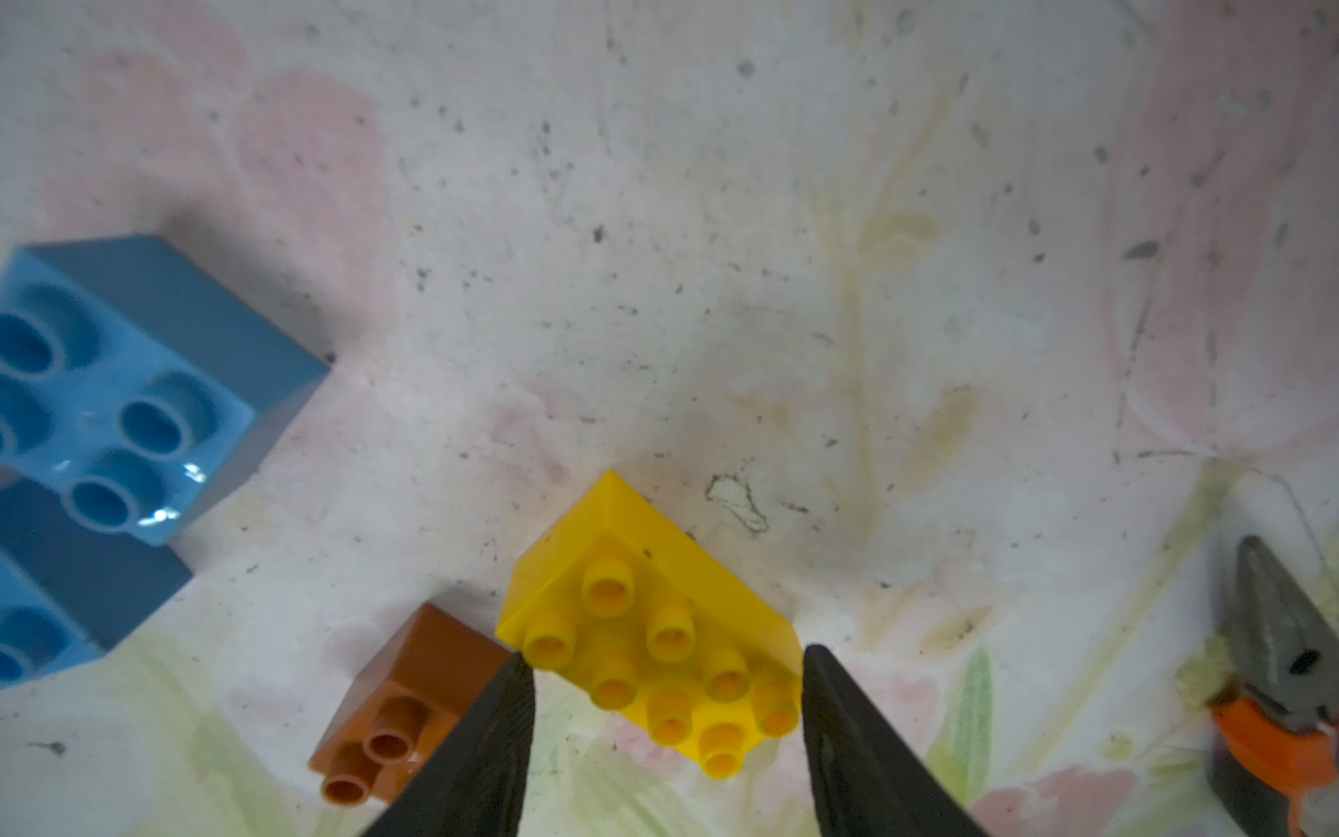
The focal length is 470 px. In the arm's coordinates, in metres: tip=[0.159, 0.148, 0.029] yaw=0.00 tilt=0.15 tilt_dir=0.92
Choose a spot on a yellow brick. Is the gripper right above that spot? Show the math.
Yellow brick: at (653, 616)
Where the gripper would land: (666, 679)
Error right in the picture ≈ -0.003 m
Error up in the picture ≈ 0.016 m
Picture right, in the arm's axes = (cos(yaw), sin(yaw)) = (cos(0.00), sin(0.00)) = (1.000, 0.000)
Picture up, in the arm's axes = (-sin(yaw), cos(yaw)) = (0.000, 1.000)
Move = error right · picture right + error up · picture up = -0.003 · (1.000, 0.000) + 0.016 · (0.000, 1.000) = (-0.003, 0.016) m
New position = tip + move = (0.159, 0.148) + (-0.003, 0.016) = (0.156, 0.164) m
Distance to move = √((-0.003)² + 0.016²) = 0.016 m
Lined up (within 0.02 m)? 0.016 < 0.02, so yes
